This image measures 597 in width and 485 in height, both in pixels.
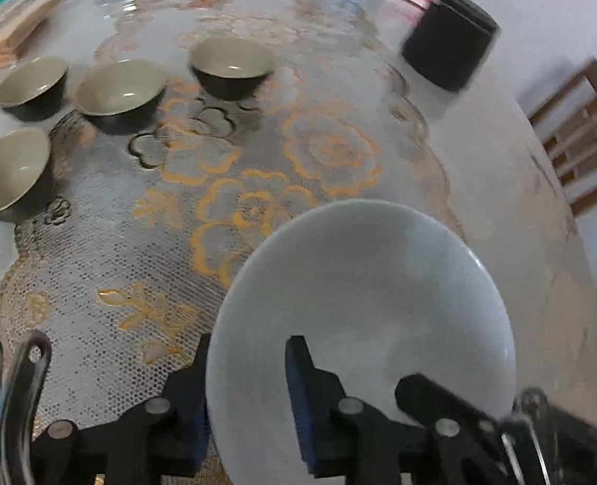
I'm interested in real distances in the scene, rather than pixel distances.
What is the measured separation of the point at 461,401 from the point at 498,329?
0.115ft

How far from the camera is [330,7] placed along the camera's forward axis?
35.1cm

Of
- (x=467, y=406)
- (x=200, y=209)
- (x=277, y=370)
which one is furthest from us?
(x=200, y=209)

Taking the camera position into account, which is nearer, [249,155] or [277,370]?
[277,370]

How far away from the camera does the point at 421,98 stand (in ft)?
0.948

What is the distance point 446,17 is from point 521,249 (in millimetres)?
239

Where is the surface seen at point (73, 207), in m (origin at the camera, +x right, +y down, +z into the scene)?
(-0.127, -0.022, 0.151)

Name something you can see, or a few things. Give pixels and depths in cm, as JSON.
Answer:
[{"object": "large white bowl", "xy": [374, 301], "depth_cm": 15.1}, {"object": "black cylinder", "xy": [449, 41], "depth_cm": 27.0}]

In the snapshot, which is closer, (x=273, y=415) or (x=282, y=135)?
(x=273, y=415)

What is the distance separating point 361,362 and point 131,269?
4.94 inches

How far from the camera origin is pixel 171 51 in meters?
0.230

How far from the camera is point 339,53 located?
0.287 meters

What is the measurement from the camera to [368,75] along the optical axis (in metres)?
0.280

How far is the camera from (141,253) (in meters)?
0.152

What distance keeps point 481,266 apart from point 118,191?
0.192 metres

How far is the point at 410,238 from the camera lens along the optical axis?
0.133m

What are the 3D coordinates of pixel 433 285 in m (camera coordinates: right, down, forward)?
(0.064, 0.019, 0.143)

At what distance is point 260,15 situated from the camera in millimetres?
292
